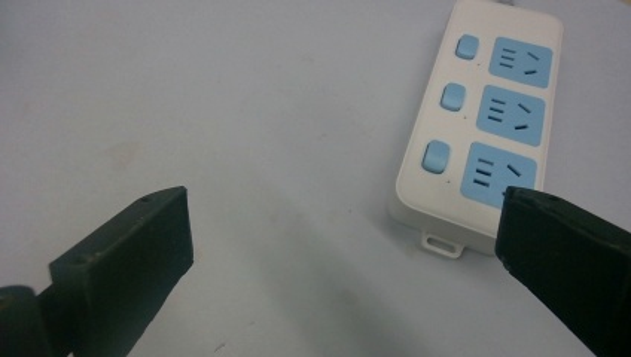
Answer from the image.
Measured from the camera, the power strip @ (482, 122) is 0.18 m away.
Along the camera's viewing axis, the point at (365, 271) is 0.17 m out.
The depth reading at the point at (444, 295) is 0.17 m.
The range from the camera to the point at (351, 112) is 0.22 m.
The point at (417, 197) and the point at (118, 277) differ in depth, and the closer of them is the point at (118, 277).
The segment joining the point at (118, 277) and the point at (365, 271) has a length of 0.13 m.
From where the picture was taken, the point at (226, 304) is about 0.17 m away.
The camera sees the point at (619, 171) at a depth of 0.19 m.
